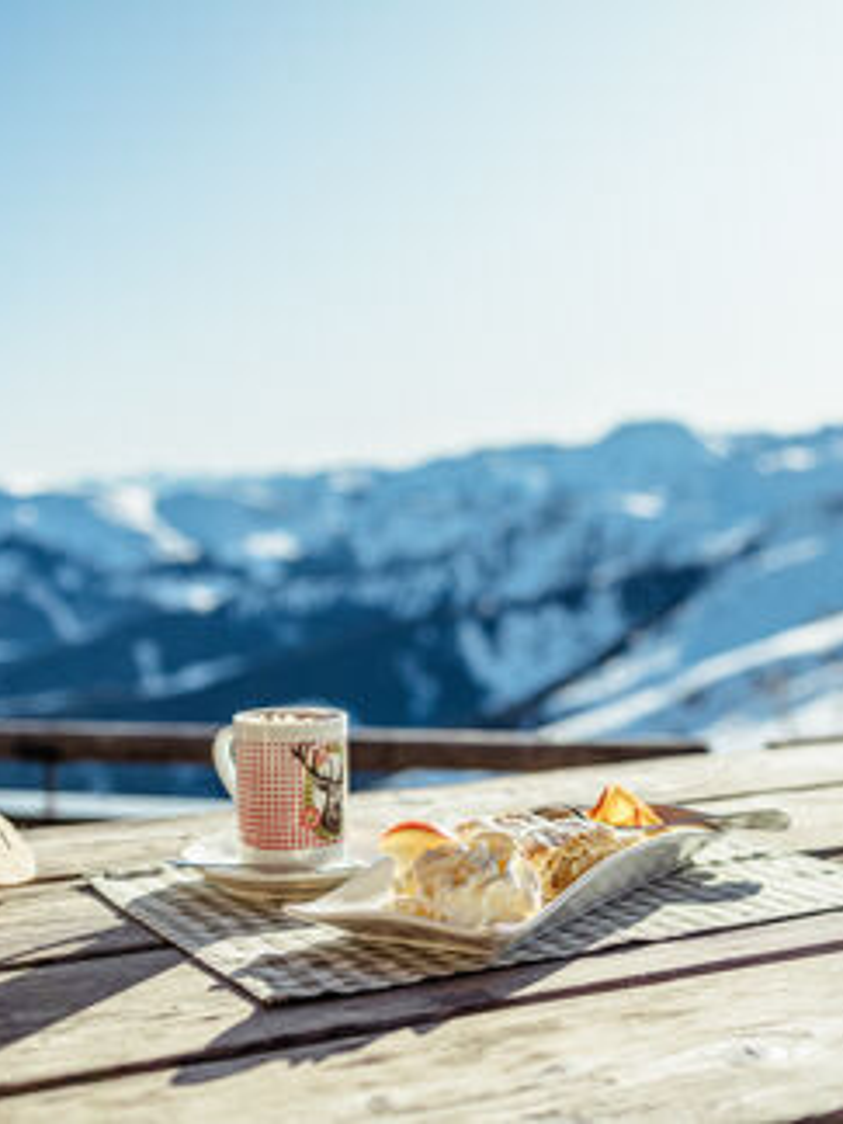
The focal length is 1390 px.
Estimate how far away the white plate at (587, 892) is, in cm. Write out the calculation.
Edges: (290, 909), (682, 866)
True size: about 29.8 cm
Apparent size = sqrt((682 - 290)^2 + (909 - 866)^2) = 394 px
Depth = focal length * true size / apparent size = 1390 * 29.8 / 394 = 105.1 cm
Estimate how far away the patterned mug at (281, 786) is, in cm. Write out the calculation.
Edges: (282, 706), (282, 866)
True size: about 13.5 cm
Apparent size = 866 - 706 = 160 px
Depth = focal length * true size / apparent size = 1390 * 13.5 / 160 = 117.3 cm
